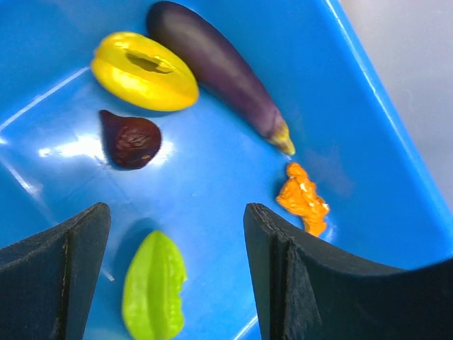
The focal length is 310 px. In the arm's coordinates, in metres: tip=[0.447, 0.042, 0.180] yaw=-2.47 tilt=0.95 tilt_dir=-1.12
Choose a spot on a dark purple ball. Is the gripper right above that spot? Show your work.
Dark purple ball: pixel (129, 139)
Where the gripper would land: (133, 196)
Offset right in the picture: about -0.009 m
Offset up in the picture: about 0.048 m
Picture right, in the arm's axes = (cos(yaw), sin(yaw)) = (cos(-2.47), sin(-2.47)) = (-0.783, -0.622)
Picture up, in the arm's axes = (-sin(yaw), cos(yaw)) = (0.622, -0.783)
Move = offset right * picture right + offset up * picture up = -0.009 * (-0.783, -0.622) + 0.048 * (0.622, -0.783) = (0.037, -0.032) m
Goal = tip + move = (0.447, 0.042) + (0.037, -0.032) = (0.484, 0.010) m
Length of the move = sqrt(0.037^2 + (-0.032)^2) = 0.049 m
Lined up (within 0.02 m)? 0.049 >= 0.02, so no
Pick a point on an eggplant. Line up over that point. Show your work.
Eggplant: pixel (218, 67)
Where the gripper would land: (133, 196)
Offset right in the picture: about 0.070 m
Offset up in the picture: about 0.119 m
Picture right, in the arm's axes = (cos(yaw), sin(yaw)) = (cos(-2.47), sin(-2.47)) = (-0.783, -0.622)
Picture up, in the arm's axes = (-sin(yaw), cos(yaw)) = (0.622, -0.783)
Move = offset right * picture right + offset up * picture up = 0.070 * (-0.783, -0.622) + 0.119 * (0.622, -0.783) = (0.019, -0.137) m
Goal = tip + move = (0.447, 0.042) + (0.019, -0.137) = (0.466, -0.095) m
Length of the move = sqrt(0.019^2 + (-0.137)^2) = 0.138 m
Already lined up (within 0.02 m)? 0.138 >= 0.02, so no
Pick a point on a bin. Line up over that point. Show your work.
Bin: pixel (34, 85)
Where the gripper would land: (133, 196)
Offset right in the picture: about -0.087 m
Offset up in the picture: about 0.096 m
Picture right, in the arm's axes = (cos(yaw), sin(yaw)) = (cos(-2.47), sin(-2.47)) = (-0.783, -0.622)
Picture up, in the arm's axes = (-sin(yaw), cos(yaw)) = (0.622, -0.783)
Move = offset right * picture right + offset up * picture up = -0.087 * (-0.783, -0.622) + 0.096 * (0.622, -0.783) = (0.128, -0.021) m
Goal = tip + move = (0.447, 0.042) + (0.128, -0.021) = (0.575, 0.021) m
Length of the move = sqrt(0.128^2 + (-0.021)^2) = 0.130 m
Already lined up (within 0.02 m)? 0.130 >= 0.02, so no
